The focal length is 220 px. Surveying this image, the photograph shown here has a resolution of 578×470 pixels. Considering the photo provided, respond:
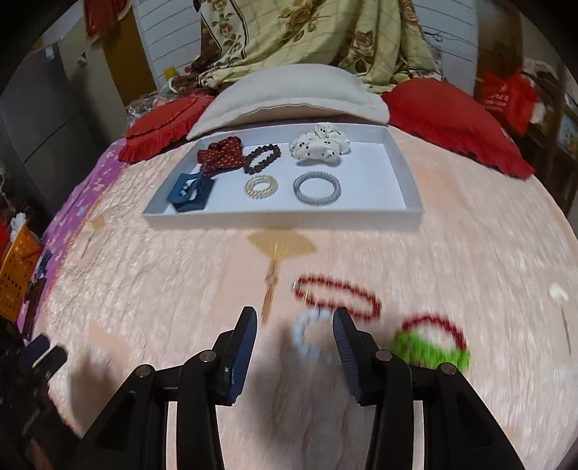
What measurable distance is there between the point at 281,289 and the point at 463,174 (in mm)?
332

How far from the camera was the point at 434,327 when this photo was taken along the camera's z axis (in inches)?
5.98

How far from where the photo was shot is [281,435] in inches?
4.86

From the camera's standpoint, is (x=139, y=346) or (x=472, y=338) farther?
(x=139, y=346)

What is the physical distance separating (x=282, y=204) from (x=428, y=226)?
0.17 metres

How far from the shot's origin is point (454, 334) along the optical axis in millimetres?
143

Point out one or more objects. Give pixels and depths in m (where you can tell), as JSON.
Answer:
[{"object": "red bag", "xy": [506, 94]}, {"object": "white tray", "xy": [282, 219], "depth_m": 0.220}, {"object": "white bead strand", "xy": [307, 340]}, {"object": "dark bead bracelet", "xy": [262, 159]}, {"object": "red bead bracelet", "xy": [340, 295]}, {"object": "green bracelet", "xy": [430, 349]}]

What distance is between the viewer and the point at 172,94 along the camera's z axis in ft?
2.23

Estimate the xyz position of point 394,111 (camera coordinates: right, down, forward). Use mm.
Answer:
(225, -315, 369)

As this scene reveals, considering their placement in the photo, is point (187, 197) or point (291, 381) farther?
point (187, 197)

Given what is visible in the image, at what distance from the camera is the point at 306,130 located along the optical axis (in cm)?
32.8

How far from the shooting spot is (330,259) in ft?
0.67

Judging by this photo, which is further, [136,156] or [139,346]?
[136,156]

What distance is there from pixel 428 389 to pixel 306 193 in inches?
9.37

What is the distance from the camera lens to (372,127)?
0.997 feet

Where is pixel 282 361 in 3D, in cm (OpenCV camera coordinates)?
(-0.7, 8.0, 15.8)

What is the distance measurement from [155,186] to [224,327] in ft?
1.02

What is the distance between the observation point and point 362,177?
26.9 centimetres
